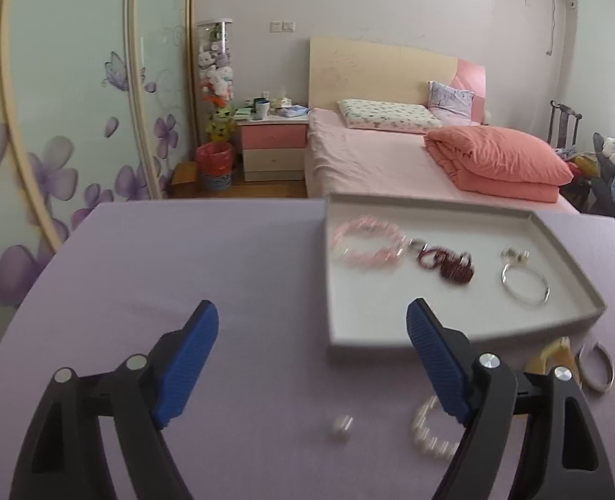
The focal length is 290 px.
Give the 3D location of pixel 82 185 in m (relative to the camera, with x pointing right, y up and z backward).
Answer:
(-0.859, 0.228, -0.817)

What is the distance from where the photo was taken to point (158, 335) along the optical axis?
0.708 ft

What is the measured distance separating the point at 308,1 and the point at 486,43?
153.5 centimetres

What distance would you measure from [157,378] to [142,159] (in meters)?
1.543

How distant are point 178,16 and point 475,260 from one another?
6.988 feet

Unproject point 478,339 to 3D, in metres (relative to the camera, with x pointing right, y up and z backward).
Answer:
(0.128, -0.069, -0.180)

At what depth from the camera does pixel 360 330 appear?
0.230 meters

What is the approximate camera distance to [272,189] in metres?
1.887

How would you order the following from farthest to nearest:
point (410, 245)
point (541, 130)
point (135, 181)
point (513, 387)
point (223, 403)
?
1. point (541, 130)
2. point (135, 181)
3. point (410, 245)
4. point (223, 403)
5. point (513, 387)

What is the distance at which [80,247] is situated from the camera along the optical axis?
0.295m

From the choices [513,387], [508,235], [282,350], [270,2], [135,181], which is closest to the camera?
[513,387]

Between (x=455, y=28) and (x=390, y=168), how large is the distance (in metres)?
1.635

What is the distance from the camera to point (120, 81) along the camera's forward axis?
926 mm

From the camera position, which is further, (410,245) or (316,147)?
(316,147)

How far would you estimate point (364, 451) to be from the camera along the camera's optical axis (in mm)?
153

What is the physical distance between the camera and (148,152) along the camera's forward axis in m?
1.274

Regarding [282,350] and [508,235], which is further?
[508,235]

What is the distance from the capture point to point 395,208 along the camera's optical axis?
1.142ft

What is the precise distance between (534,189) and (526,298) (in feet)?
3.879

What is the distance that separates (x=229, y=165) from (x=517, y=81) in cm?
268.0

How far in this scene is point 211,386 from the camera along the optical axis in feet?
0.614

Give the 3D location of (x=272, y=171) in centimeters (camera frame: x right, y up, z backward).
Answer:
(-24.4, 54.5, -193.6)

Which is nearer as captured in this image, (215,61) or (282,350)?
(282,350)
